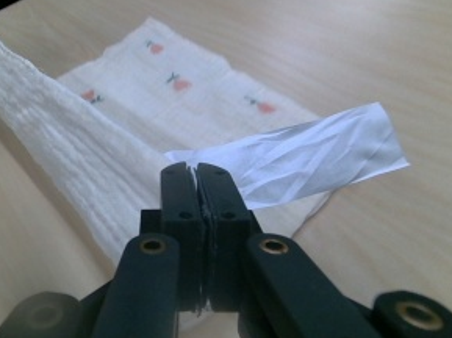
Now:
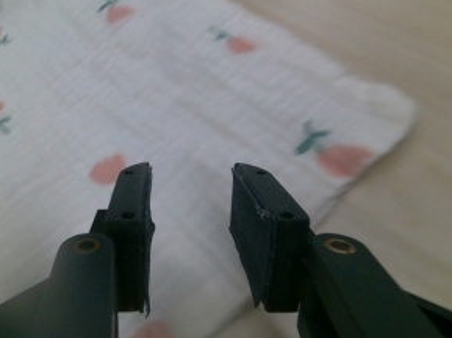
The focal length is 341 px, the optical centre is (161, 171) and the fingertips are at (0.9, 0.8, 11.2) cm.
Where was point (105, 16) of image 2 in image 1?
[172, 86]
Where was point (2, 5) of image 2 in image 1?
[91, 74]
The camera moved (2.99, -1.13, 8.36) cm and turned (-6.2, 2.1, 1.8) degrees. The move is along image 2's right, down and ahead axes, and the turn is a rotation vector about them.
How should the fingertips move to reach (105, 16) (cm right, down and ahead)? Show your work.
Same point in image 1: (172, 86)
Lens distortion: small
Without the rotation = (172, 86) rotated by (6.2, -2.1, -1.8) degrees = (156, 45)
Disparity in x = 156 - 105 = 51 px
Pixels from centre = 156 - 161 = -5 px
Depth = (focal length * move right - pixels from centre * move ahead) / disparity = (341 * 2.99 - (-5) * 8.36) / 51 = (1019.59 - (-41.8)) / 51 = 1061.39 / 51 = 20.8 cm
Right of the camera = (x - centre x) * depth / focal length = (105 - 161) * 20.8 / 341 = -3.4 cm
Down from the camera = (y - centre y) * depth / focal length = (16 - 171) * 20.8 / 341 = -9.5 cm
From the fingertips = (right, down, depth) - fingertips = (-3.4, -9.5, 20.8) - (0.9, 0.8, 11.2) = (-4.3, -10.3, 9.6) cm
Between the fingers? no
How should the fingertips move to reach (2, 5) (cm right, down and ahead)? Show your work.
Same point in image 1: (91, 74)
Lens distortion: small
Without the rotation = (91, 74) rotated by (6.2, -2.1, -1.8) degrees = (71, 34)
Disparity in x = 71 - 2 = 69 px
Pixels from centre = 71 - 161 = -90 px
Depth = (focal length * move right - pixels from centre * move ahead) / disparity = (341 * 2.99 - (-90) * 8.36) / 69 = (1019.59 - (-752.4)) / 69 = 1771.99 / 69 = 25.7 cm
Right of the camera ≈ -12.1 cm
Down from the camera ≈ -12.7 cm
From the fingertips = (right, down, depth) - fingertips = (-12.1, -12.7, 25.7) - (0.9, 0.8, 11.2) = (-13.0, -13.5, 14.5) cm
Between the fingers? no
